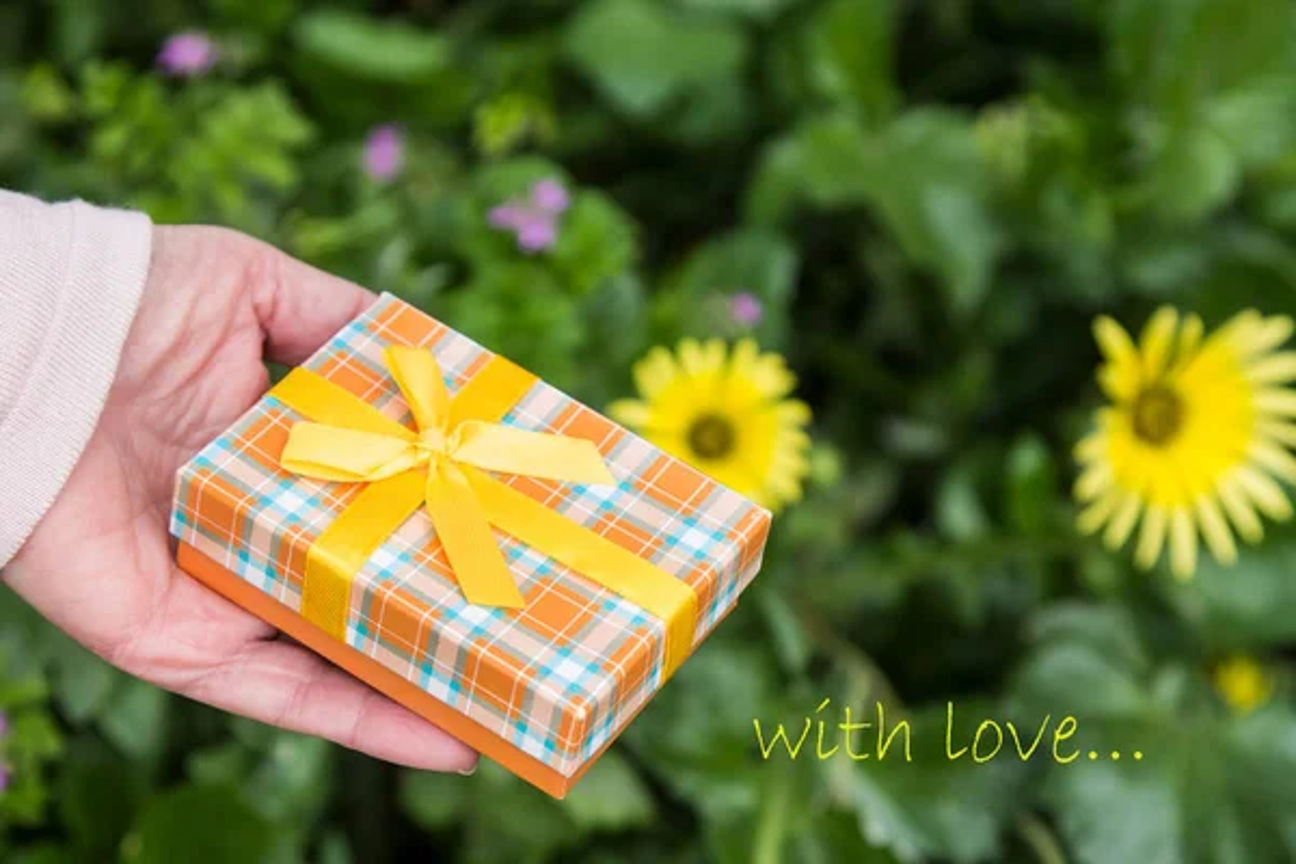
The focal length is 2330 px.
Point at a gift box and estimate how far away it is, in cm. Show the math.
Position in the image: (465, 538)
Edges: (210, 443), (707, 633)
Apparent size = sqrt((707 - 210)^2 + (633 - 443)^2) = 532 px
Physical size ≈ 10.0 cm
Depth = focal length * physical size / apparent size = 2330 * 10.0 / 532 = 43.8 cm
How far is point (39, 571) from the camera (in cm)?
45.7
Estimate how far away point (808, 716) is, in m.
0.557
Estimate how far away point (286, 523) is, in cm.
43.1
